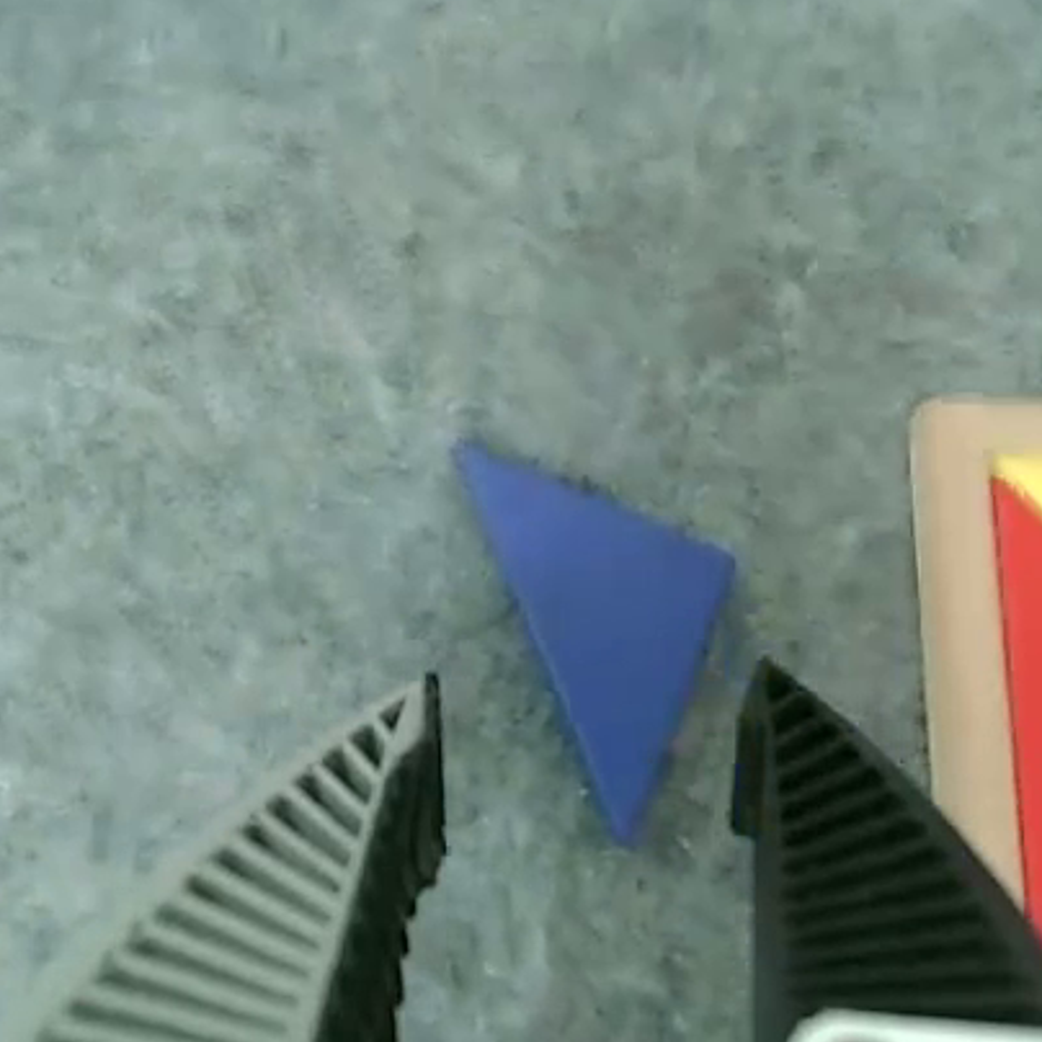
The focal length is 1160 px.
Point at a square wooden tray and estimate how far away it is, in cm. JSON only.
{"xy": [950, 658], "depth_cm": 19.0}
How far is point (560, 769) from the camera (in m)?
0.181
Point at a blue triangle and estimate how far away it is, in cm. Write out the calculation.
Pixel: (607, 615)
Endpoints: (535, 646), (734, 562)
Size in the image = sqrt((734 - 535)^2 + (646 - 562)^2) = 216 px
Actual size: about 3.4 cm
Distance from the camera = focal length * actual size / size in the image = 1160 * 3.4 / 216 = 18.3 cm
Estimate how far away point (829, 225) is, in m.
0.211
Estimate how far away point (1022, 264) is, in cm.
21.6
